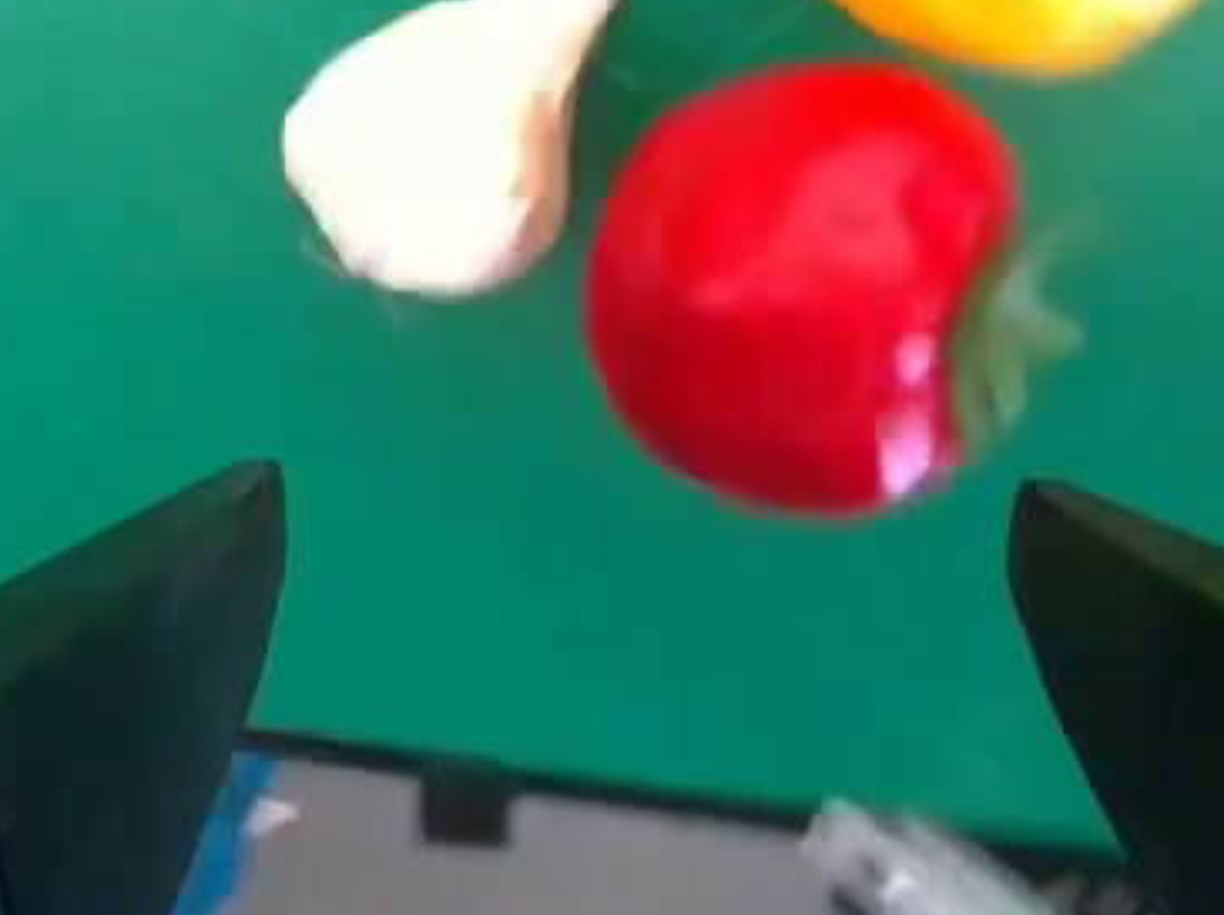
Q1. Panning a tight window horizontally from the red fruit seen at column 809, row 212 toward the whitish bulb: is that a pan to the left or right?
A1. left

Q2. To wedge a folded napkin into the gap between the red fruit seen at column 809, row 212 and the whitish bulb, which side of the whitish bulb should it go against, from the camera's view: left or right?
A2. right

